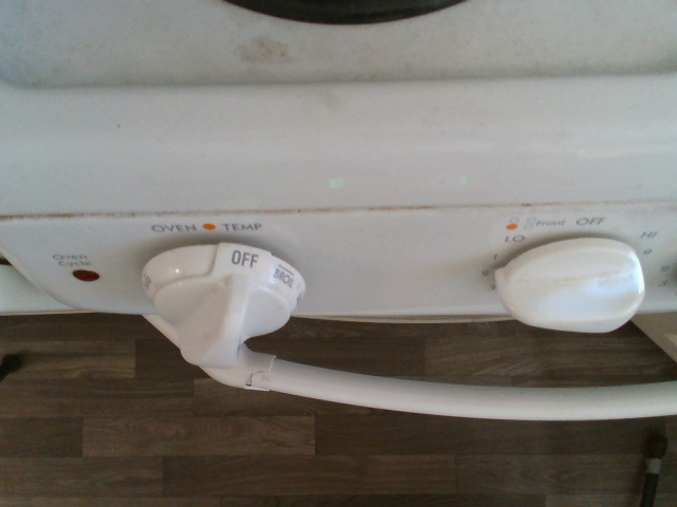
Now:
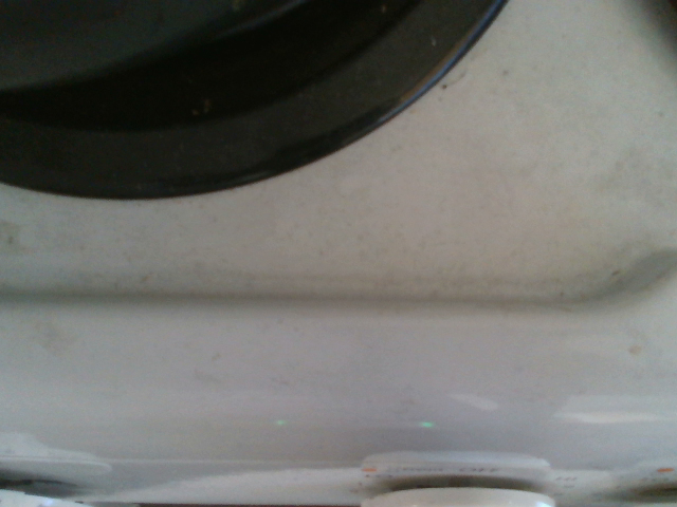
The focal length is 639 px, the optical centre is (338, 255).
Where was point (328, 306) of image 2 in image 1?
[502, 80]
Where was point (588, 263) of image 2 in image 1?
[667, 53]
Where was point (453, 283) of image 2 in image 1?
[578, 70]
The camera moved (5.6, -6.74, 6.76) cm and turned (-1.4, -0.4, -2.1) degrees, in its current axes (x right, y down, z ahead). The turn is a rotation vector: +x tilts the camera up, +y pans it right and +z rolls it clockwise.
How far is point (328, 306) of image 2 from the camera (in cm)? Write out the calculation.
Match in image 1: (502, 80)
Lens distortion: small
Corrected for the turn = (502, 80) rotated by (1.4, 0.4, 2.1) degrees = (515, 69)
Parallax in y = 69 - 306 = -237 px
Pixels from centre = 69 - 255 = -186 px
Depth = (focal length * move down - pixels from centre * move ahead) / parallax = (639 * (-6.74) - (-186) * 6.76) / (-237) = (-4306.86 - (-1257.36)) / (-237) = -3049.5 / (-237) = 12.9 cm
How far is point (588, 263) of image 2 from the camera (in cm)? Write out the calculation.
Match in image 1: (667, 53)
Lens distortion: small
Corrected for the turn = (667, 53) rotated by (1.4, 0.4, 2.1) degrees = (683, 47)
Parallax in y = 47 - 263 = -216 px
Pixels from centre = 47 - 255 = -208 px
Depth = (focal length * move down - pixels from centre * move ahead) / parallax = (639 * (-6.74) - (-208) * 6.76) / (-216) = (-4306.86 - (-1406.08)) / (-216) = -2900.78 / (-216) = 13.4 cm
